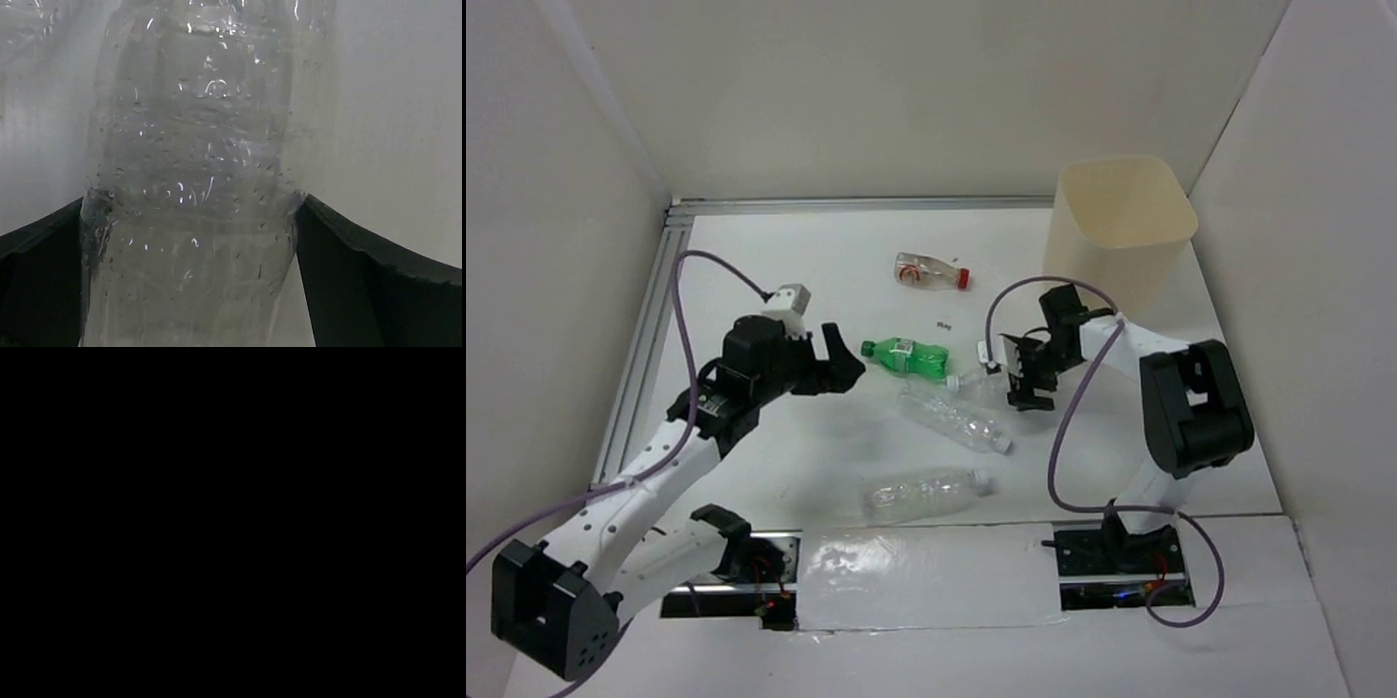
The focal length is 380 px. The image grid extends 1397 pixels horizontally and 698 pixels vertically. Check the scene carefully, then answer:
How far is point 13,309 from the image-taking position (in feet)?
0.260

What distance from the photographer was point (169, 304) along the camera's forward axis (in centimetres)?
15.9

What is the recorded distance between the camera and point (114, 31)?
0.128 m

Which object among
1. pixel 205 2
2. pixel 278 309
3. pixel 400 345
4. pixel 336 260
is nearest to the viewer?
pixel 400 345

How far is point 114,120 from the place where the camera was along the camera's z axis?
0.128 meters

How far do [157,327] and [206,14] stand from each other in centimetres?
12.8

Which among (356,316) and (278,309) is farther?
(278,309)

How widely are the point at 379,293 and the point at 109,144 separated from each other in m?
0.097

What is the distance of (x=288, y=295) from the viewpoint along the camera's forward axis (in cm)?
17.3

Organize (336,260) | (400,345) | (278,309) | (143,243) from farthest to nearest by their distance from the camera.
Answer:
(278,309) > (143,243) > (336,260) > (400,345)

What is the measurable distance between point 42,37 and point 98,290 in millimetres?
103

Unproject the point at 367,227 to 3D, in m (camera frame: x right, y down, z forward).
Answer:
(0.061, 0.024, 0.171)

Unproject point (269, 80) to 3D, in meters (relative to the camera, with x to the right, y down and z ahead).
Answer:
(0.014, -0.033, 0.132)

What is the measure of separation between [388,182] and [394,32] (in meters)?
0.062

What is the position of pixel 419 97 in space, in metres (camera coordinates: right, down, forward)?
(0.077, -0.031, 0.154)

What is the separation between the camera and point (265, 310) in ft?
0.557

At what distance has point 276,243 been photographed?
159 mm

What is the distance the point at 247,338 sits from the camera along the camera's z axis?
177 mm

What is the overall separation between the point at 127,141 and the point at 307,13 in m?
0.079

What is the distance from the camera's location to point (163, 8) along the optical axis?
0.120 meters

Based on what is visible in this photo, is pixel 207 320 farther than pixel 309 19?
Yes

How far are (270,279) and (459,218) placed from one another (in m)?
0.091

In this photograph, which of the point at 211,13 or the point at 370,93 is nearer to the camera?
the point at 211,13
